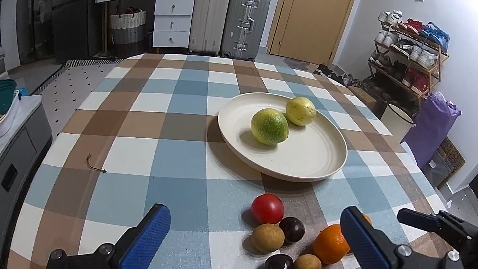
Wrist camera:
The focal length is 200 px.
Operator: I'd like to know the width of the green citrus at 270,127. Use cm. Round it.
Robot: It's about 5 cm across.
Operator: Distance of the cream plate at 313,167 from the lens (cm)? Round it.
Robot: 28 cm or so.
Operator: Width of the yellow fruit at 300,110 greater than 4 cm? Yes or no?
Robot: yes
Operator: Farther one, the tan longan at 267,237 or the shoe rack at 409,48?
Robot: The shoe rack is deeper.
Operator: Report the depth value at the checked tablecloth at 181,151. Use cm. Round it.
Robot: Roughly 25 cm.
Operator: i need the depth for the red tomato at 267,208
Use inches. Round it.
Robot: It's about 7 in away.
